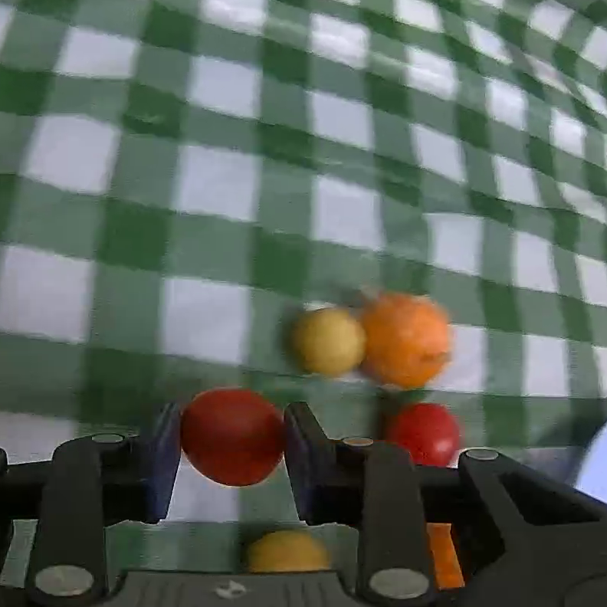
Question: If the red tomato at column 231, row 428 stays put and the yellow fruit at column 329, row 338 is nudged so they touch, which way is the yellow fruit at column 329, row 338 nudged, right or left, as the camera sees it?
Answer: left

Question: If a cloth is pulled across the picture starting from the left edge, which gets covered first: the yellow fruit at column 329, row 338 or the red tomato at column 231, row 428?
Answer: the red tomato

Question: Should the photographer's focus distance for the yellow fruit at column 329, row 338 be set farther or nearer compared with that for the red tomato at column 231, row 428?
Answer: farther

